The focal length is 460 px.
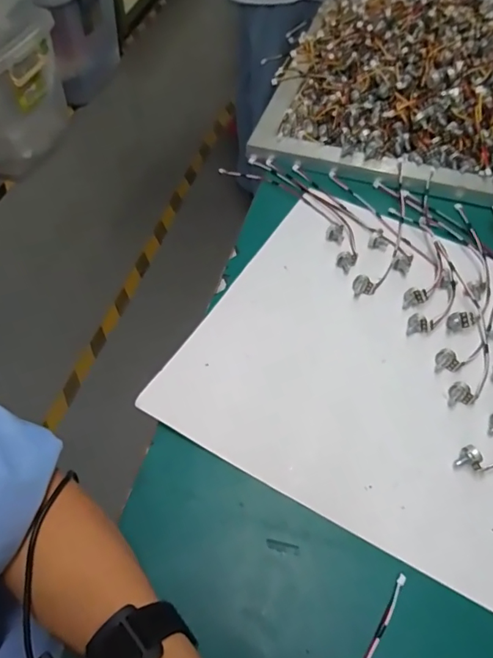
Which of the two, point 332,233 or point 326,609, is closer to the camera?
point 326,609

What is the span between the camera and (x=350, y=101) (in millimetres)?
620

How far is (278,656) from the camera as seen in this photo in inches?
11.68

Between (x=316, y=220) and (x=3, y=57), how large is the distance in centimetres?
132.8

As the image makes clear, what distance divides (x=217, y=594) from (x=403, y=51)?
0.694 m

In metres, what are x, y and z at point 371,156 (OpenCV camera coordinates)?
(0.155, -0.212, 0.586)

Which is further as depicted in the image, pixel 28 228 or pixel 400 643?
pixel 28 228

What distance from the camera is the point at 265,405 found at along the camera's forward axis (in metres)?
0.417

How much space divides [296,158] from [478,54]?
301 millimetres

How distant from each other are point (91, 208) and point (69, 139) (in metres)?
0.340

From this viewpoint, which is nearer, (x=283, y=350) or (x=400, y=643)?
(x=400, y=643)

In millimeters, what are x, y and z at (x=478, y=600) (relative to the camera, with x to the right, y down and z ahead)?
(164, 193, 313)

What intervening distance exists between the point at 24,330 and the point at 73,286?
233 millimetres

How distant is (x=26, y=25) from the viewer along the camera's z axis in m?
1.465

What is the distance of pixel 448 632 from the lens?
11.89 inches

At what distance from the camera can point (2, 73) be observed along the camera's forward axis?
142.4cm

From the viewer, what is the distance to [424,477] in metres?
0.372

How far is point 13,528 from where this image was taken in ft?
0.902

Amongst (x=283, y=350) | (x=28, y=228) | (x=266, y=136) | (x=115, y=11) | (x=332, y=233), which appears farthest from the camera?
(x=115, y=11)

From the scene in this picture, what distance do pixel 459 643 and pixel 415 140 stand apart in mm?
543

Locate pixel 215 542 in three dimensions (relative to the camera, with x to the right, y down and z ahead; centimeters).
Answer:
(-2.4, 16.5, 34.4)

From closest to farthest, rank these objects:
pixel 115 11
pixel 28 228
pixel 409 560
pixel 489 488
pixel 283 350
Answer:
pixel 409 560 → pixel 489 488 → pixel 283 350 → pixel 28 228 → pixel 115 11

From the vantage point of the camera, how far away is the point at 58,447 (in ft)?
1.084
